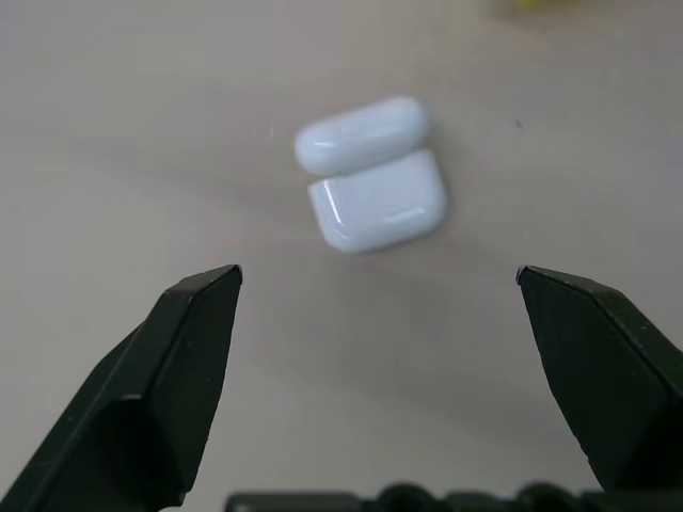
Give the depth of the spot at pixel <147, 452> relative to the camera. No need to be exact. Maybe 6 centimetres.
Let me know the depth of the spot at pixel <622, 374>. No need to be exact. It's roughly 7 centimetres from the lens.
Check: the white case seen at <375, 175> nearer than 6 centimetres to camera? no
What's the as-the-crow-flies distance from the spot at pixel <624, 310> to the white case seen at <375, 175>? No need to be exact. Straight line: 9 centimetres.
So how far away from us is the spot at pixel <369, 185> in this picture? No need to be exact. Roughly 14 centimetres from the viewpoint.
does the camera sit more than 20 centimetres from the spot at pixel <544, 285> no
